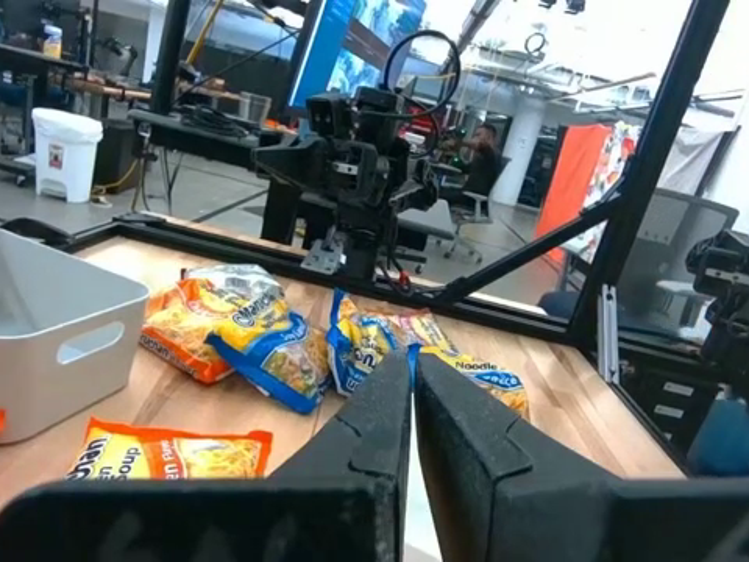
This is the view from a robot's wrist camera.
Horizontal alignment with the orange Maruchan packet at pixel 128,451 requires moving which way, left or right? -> Left.
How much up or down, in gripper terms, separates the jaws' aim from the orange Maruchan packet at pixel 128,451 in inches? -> Down 5.2 in.
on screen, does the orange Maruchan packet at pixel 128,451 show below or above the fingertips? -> Below.
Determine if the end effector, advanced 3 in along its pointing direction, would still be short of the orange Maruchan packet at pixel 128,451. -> Yes.
